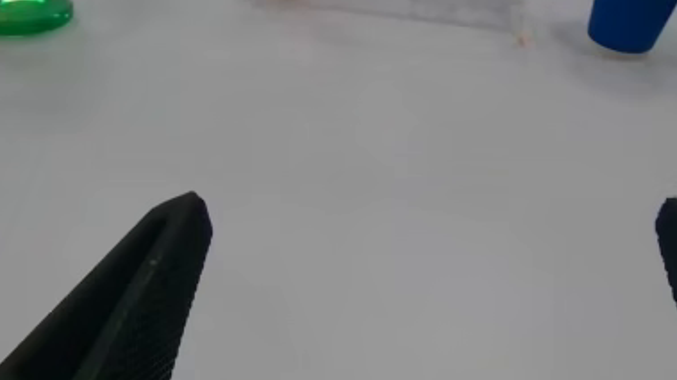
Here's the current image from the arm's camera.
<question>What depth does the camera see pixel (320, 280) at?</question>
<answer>roughly 290mm</answer>
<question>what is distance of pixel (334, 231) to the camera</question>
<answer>roughly 319mm</answer>
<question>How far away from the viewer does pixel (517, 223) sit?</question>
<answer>roughly 328mm</answer>
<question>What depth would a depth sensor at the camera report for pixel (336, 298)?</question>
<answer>roughly 282mm</answer>
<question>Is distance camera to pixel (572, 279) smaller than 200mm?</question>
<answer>no</answer>
